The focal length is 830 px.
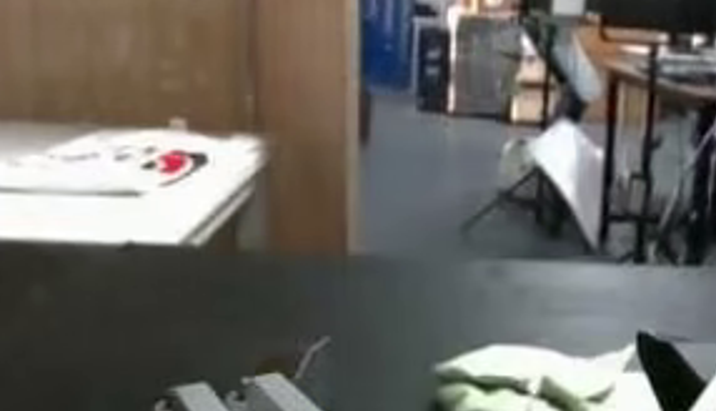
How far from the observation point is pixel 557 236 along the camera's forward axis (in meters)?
3.447

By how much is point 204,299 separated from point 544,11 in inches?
106.11

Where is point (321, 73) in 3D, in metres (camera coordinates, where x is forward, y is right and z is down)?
(1.166, -0.048, -0.186)

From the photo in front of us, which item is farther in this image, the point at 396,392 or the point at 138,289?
the point at 138,289

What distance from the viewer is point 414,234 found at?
3445 mm

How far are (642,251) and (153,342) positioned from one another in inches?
82.74

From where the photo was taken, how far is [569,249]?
3255mm

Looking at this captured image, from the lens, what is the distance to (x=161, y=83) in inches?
58.80

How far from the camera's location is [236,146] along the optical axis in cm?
113.4

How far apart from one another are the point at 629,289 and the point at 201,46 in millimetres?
1048

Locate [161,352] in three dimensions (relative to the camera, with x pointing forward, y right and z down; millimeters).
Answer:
(526, -118, 89)

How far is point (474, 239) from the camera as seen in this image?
11.174 ft

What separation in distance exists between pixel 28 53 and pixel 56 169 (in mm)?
591

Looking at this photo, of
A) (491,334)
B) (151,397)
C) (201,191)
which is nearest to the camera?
(151,397)

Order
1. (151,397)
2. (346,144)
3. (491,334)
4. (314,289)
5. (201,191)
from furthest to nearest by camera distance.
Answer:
(346,144)
(201,191)
(314,289)
(491,334)
(151,397)

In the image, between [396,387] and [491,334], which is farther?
[491,334]

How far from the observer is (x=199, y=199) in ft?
2.995

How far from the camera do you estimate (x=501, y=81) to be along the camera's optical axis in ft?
20.606

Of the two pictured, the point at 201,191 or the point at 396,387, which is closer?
the point at 396,387

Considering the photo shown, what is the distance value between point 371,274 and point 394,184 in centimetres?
366.5

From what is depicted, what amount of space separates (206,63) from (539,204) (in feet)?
7.647

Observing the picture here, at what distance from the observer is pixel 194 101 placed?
59.35 inches

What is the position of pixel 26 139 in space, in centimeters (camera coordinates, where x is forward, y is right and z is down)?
(115.9, -44.1, -9.1)
